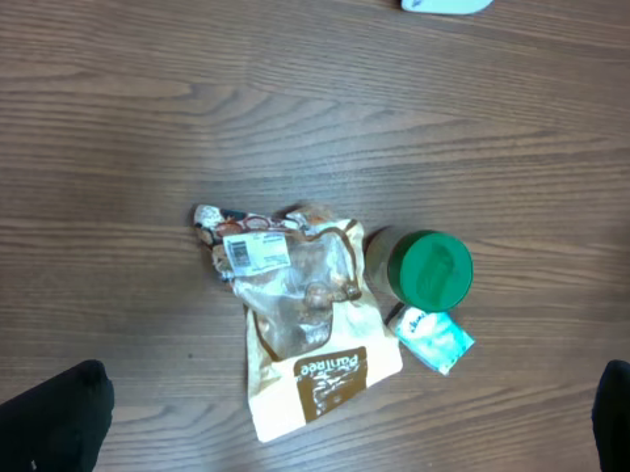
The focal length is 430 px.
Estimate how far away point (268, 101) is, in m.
0.38
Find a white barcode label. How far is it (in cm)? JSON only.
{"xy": [255, 249], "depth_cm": 34.6}
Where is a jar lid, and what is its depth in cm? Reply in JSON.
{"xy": [429, 262], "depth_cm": 34.1}
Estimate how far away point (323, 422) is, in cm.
42.0
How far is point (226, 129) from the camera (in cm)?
37.3
